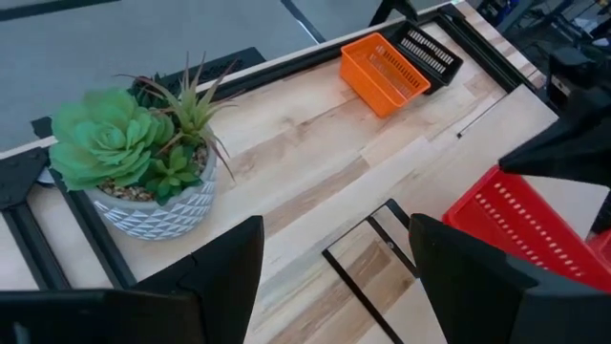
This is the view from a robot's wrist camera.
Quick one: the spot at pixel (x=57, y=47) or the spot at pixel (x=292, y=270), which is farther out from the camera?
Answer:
The spot at pixel (x=57, y=47)
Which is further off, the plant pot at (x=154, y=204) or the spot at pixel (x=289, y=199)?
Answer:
The spot at pixel (x=289, y=199)
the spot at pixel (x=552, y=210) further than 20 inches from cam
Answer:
No
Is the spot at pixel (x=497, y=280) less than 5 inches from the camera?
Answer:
Yes
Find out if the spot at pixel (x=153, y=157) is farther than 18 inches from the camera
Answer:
No
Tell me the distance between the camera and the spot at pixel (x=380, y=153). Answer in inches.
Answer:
Around 21.6 inches
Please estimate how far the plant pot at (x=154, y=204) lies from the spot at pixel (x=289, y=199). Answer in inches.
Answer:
Around 8.2 inches
